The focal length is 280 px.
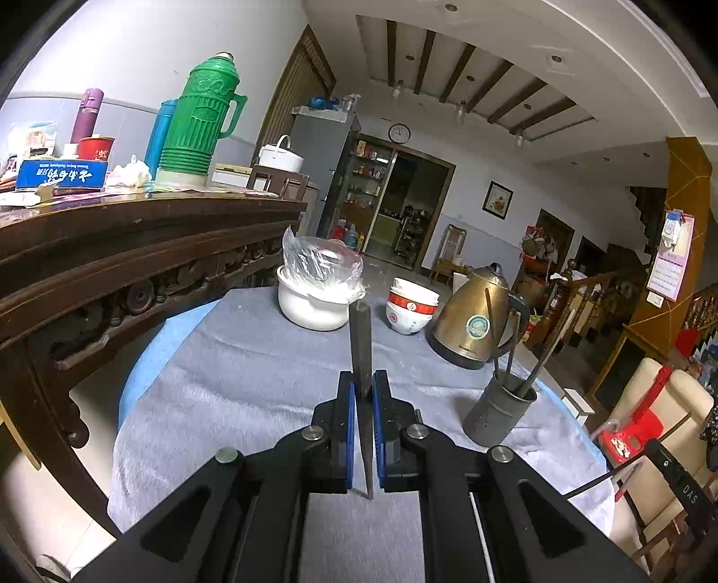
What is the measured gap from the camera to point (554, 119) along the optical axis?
2.090 metres

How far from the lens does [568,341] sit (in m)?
2.677

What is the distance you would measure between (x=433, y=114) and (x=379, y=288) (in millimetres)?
3119

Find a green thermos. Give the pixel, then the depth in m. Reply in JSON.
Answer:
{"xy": [198, 116], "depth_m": 0.387}

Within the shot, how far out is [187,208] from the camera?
345mm

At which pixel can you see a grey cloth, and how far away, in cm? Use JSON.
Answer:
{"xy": [251, 381], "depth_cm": 33.9}

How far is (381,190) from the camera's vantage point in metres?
4.474

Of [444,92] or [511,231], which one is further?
[511,231]

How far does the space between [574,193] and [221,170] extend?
5.752 meters

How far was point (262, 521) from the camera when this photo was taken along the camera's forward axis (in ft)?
0.144

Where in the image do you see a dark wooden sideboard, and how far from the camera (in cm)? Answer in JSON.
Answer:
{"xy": [135, 251], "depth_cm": 27.0}

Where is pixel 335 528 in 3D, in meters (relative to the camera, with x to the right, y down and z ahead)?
(-0.021, 0.200, 0.190)

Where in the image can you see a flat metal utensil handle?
[360,341]

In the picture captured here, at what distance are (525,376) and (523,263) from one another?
4.811 m

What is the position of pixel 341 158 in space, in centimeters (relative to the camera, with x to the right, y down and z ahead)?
(-17.8, -161.9, 267.0)

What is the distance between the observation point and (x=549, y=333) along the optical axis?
2.736m

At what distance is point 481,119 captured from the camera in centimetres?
313.1

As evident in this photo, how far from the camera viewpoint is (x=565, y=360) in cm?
238.9

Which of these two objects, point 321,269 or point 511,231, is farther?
point 511,231

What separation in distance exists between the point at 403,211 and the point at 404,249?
721 millimetres

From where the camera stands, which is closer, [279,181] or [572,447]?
[572,447]

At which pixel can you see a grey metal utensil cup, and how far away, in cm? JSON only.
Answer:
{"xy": [498, 415], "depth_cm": 32.6}

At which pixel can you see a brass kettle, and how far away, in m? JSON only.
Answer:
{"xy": [476, 327], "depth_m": 0.541}
